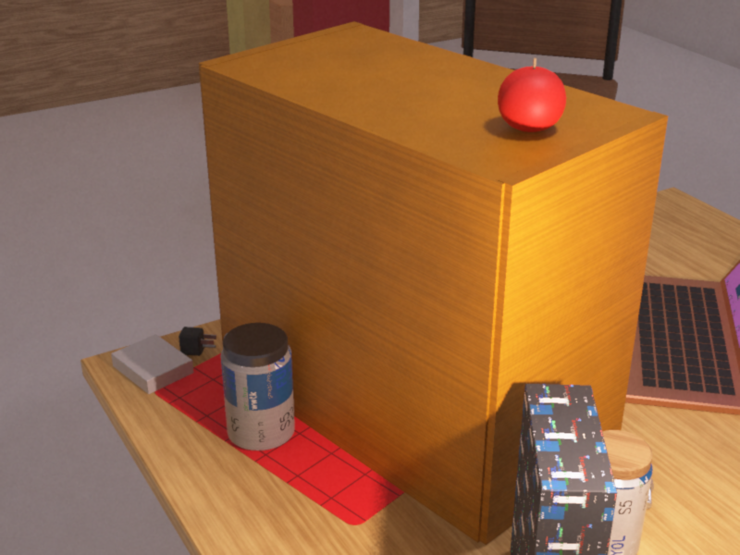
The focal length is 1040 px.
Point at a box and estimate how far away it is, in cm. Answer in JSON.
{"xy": [562, 475], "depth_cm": 84.7}
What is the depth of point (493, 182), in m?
0.876
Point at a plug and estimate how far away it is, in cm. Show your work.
Pixel: (194, 340)
Opposite edges: (179, 341), (213, 341)
Size in pixels = 213 - 179 = 34 px
Physical size ~ 4.3 cm
Depth = focal length * physical size / size in pixels = 1040 * 4.3 / 34 = 131.5 cm
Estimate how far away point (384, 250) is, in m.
1.016
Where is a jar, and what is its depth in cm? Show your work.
Pixel: (258, 386)
Opposite edges: (254, 322), (262, 450)
Size in pixels = sqrt((262 - 254)**2 + (450 - 322)**2) = 128 px
Physical size ~ 14.7 cm
Depth = focal length * physical size / size in pixels = 1040 * 14.7 / 128 = 119.4 cm
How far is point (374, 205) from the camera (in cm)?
100.4
